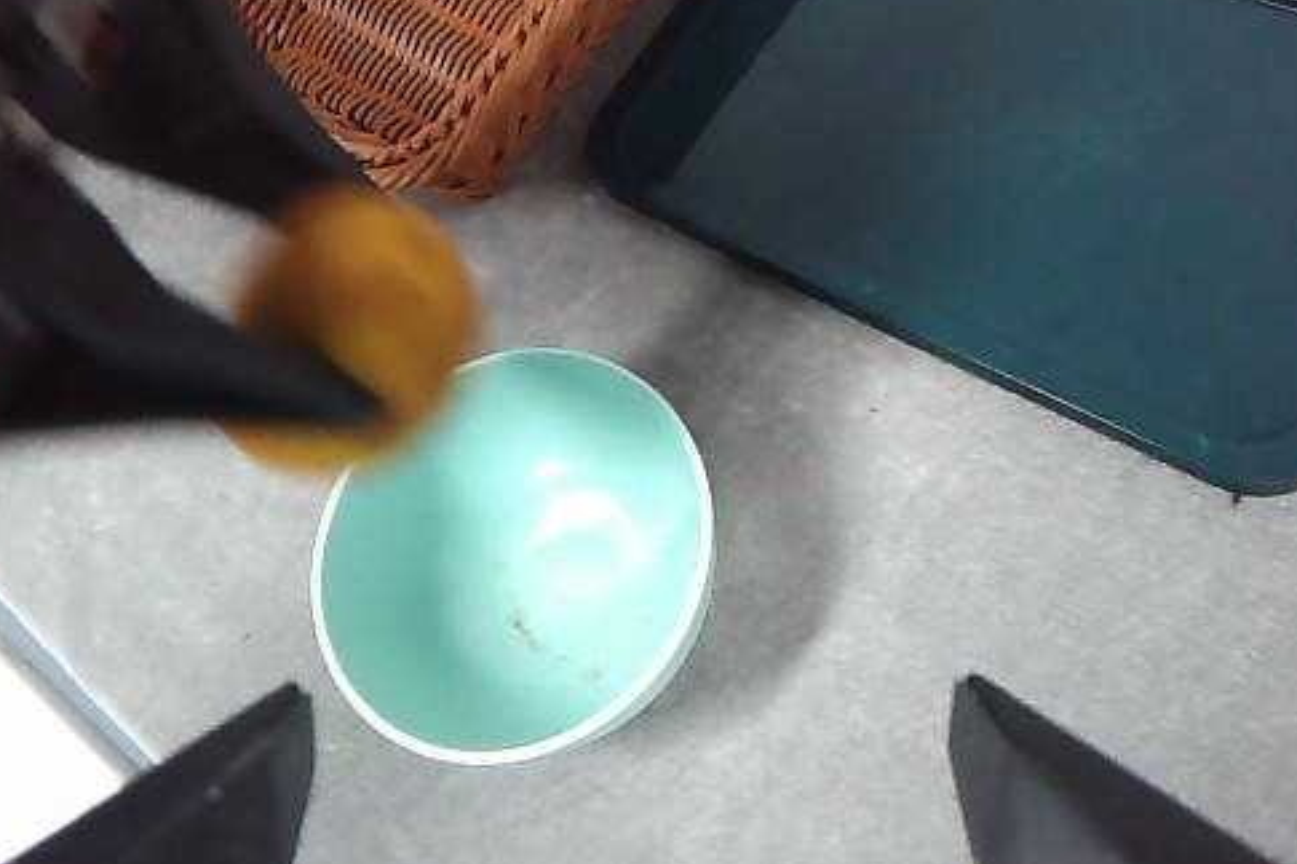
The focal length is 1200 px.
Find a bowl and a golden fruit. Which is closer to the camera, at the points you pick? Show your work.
Bowl: at (517, 557), depth ≈ 39.7 cm
Golden fruit: at (357, 322), depth ≈ 23.2 cm
Comparison: 23.2 < 39.7
Answer: golden fruit
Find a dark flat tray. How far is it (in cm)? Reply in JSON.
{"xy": [1052, 153], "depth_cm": 38.8}
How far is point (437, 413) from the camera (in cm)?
24.7
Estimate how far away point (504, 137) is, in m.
0.43
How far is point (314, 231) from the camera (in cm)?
23.3
